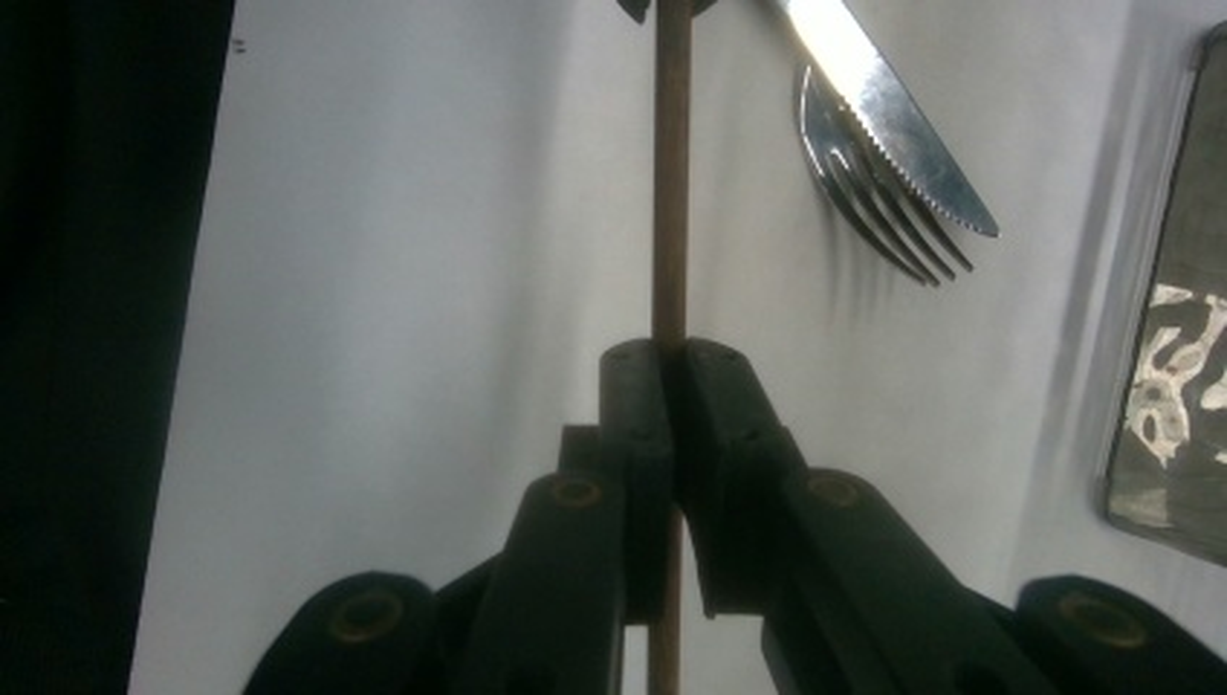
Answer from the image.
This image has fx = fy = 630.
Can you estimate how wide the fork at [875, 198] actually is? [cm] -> 1.7 cm
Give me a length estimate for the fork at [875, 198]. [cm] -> 6.0 cm
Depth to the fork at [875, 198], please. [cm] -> 16.2 cm
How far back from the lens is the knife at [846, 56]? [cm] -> 15.1 cm
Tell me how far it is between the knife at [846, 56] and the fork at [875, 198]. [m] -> 0.035 m
